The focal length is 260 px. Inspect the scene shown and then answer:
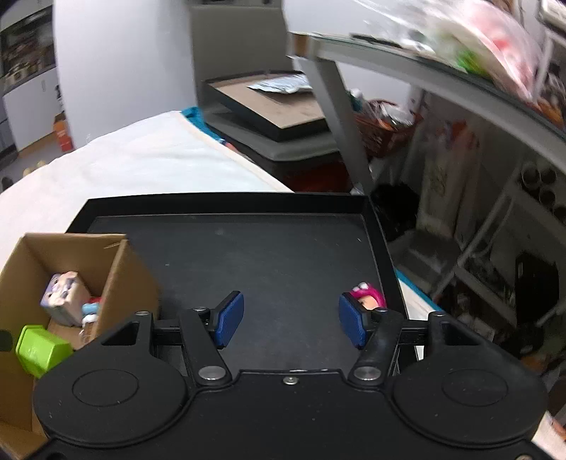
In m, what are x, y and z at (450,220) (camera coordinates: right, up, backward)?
(0.361, 0.029, -0.521)

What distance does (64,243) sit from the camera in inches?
7.02

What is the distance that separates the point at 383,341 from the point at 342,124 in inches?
16.83

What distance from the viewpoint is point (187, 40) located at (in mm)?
1216

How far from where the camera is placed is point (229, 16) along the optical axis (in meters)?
0.64

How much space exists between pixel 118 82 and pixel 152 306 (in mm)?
1560

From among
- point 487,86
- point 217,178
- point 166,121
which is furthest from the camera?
point 166,121

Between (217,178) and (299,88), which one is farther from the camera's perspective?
(299,88)

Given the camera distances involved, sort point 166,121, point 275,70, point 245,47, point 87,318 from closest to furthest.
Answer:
point 87,318 < point 166,121 < point 245,47 < point 275,70

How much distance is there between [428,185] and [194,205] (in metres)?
0.49

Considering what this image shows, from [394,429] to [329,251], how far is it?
0.27 meters

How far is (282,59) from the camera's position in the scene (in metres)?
0.84

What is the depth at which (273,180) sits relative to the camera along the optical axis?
40.4 cm

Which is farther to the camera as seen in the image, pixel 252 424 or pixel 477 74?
pixel 477 74

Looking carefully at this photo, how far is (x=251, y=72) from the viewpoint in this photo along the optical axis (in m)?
0.75

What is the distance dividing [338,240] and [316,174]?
0.39 metres

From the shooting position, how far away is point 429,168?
1.734 feet

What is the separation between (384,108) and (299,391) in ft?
2.34

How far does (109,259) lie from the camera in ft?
0.63

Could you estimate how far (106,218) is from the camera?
0.33 meters

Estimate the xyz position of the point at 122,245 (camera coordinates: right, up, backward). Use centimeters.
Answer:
(-12.7, -0.9, -17.2)

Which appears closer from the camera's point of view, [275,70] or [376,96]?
[376,96]

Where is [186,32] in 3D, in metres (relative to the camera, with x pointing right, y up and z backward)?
(-0.634, 1.224, -1.175)
